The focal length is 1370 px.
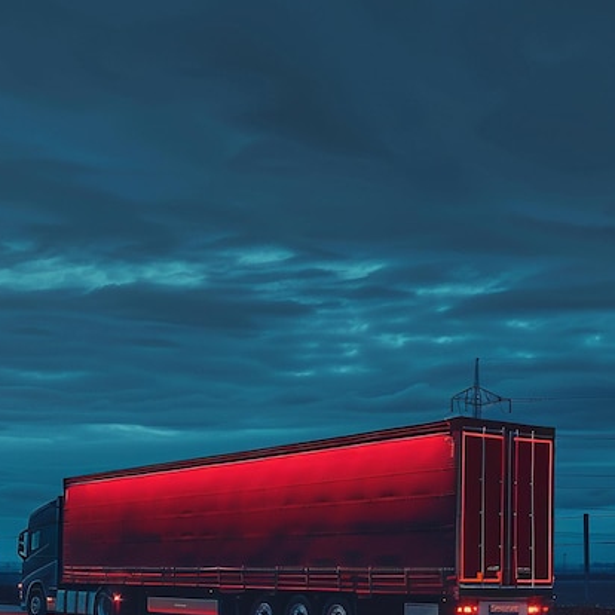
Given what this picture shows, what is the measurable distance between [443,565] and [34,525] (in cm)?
1861

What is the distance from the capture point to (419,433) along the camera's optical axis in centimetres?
2542

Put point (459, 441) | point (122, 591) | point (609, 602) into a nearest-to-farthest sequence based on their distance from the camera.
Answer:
point (459, 441) → point (122, 591) → point (609, 602)

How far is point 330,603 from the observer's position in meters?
27.2

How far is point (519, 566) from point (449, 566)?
6.25 feet

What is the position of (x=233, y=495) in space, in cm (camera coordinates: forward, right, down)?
(3047, -165, 422)

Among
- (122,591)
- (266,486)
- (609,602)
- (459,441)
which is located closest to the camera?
(459,441)

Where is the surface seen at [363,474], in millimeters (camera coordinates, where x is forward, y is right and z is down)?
(26668, 1090, 3274)

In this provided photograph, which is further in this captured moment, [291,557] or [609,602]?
[609,602]

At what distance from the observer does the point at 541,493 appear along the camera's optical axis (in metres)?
26.5

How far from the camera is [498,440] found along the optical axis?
2551 centimetres

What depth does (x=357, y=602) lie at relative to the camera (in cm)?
2647

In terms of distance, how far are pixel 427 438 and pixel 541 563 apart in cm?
355

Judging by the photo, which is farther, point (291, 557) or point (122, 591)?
point (122, 591)

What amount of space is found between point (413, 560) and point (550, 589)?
311 centimetres

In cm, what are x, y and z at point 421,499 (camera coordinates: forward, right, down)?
(2511, 209, 355)

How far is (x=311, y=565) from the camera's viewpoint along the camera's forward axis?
2765 centimetres

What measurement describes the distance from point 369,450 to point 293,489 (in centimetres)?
263

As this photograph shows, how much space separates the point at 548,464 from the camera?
26.7 m

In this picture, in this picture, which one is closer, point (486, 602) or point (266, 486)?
point (486, 602)

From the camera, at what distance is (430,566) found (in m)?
24.9

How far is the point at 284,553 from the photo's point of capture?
28492 mm

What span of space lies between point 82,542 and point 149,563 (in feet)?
13.0
